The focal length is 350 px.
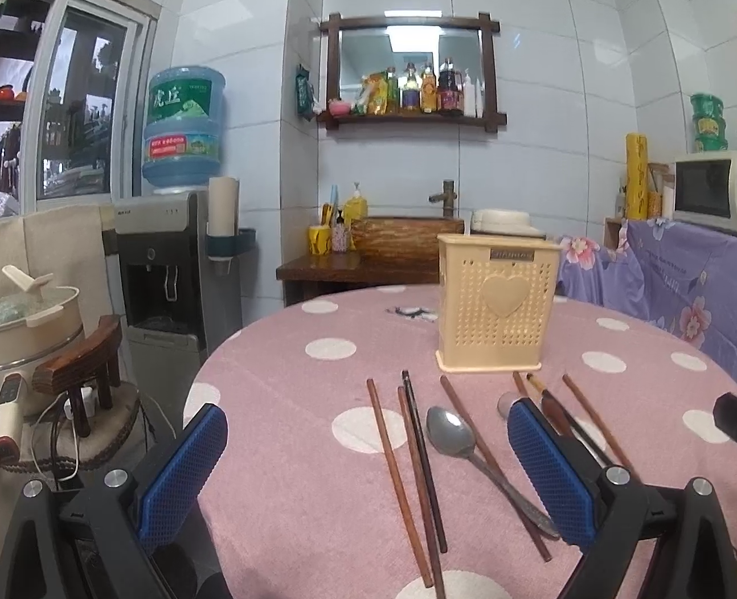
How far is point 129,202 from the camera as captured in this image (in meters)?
0.84

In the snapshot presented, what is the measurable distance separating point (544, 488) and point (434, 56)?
1605 mm

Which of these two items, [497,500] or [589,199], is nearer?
[497,500]

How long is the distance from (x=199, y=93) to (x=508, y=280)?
0.99 m

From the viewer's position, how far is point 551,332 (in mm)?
517

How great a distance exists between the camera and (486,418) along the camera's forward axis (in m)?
0.31

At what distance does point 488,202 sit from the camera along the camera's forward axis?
1352 mm

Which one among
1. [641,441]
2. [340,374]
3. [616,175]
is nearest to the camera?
[641,441]

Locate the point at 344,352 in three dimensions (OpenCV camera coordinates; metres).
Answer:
(-0.031, 0.070, 0.457)

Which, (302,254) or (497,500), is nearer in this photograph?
(497,500)

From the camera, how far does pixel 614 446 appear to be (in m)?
0.24

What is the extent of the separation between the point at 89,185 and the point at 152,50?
572 millimetres

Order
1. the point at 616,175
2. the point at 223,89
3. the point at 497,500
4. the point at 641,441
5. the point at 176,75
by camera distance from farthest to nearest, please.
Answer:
the point at 616,175, the point at 223,89, the point at 176,75, the point at 641,441, the point at 497,500

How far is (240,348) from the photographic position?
1.526 feet

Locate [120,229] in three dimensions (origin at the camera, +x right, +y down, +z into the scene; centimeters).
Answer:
(-76.0, -21.7, 86.0)

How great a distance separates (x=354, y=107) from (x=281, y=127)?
388mm

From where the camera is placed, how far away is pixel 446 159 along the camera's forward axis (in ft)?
4.37

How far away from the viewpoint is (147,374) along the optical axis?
0.99 m

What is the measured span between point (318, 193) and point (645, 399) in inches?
54.57

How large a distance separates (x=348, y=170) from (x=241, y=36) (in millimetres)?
725

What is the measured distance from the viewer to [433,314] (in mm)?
611

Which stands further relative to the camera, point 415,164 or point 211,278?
point 415,164

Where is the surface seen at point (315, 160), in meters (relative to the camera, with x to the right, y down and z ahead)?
(-0.221, -0.581, 1.367)
